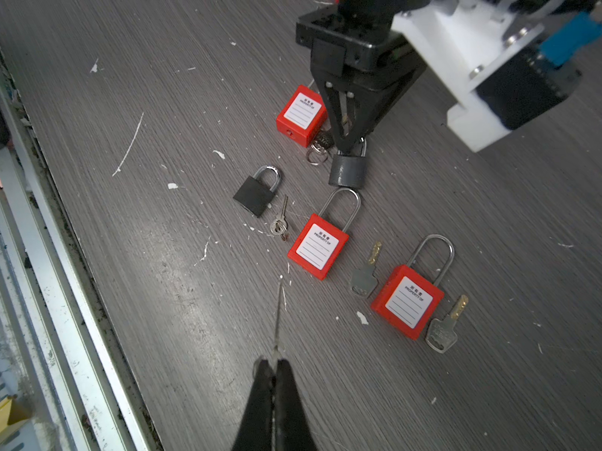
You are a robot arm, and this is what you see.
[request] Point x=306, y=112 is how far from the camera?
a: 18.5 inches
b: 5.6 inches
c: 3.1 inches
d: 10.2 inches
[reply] d: 10.2 inches
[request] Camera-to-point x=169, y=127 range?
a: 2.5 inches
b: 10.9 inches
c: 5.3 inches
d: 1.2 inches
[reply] b: 10.9 inches
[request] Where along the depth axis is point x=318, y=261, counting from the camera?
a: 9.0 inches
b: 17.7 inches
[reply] a: 9.0 inches
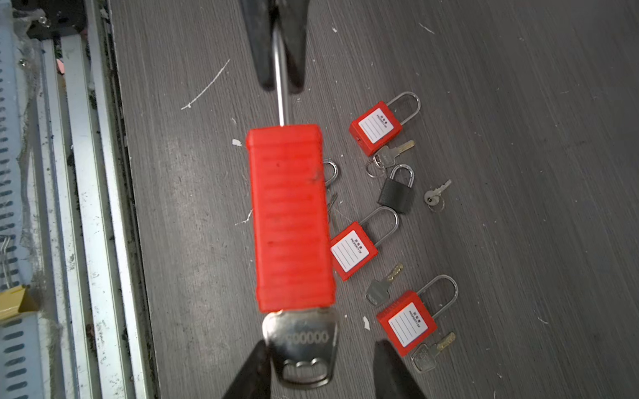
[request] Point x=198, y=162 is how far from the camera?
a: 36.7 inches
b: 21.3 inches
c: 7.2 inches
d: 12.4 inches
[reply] d: 12.4 inches
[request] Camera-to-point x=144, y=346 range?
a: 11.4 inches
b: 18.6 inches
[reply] a: 11.4 inches
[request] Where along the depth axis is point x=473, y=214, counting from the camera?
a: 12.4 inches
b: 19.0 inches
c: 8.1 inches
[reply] a: 12.4 inches
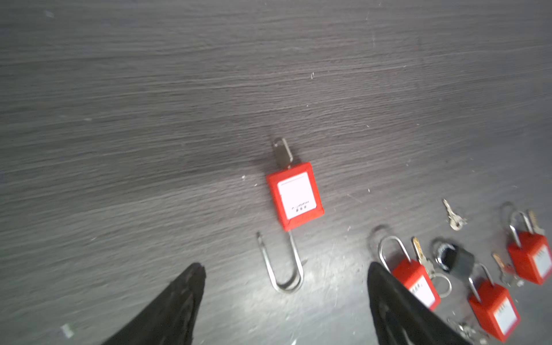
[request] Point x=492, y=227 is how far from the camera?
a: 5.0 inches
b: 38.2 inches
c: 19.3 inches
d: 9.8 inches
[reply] d: 9.8 inches
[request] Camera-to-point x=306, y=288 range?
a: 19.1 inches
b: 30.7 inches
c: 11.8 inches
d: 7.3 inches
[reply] d: 7.3 inches
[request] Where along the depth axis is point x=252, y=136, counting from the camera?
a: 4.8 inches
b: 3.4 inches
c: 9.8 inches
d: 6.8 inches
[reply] d: 6.8 inches
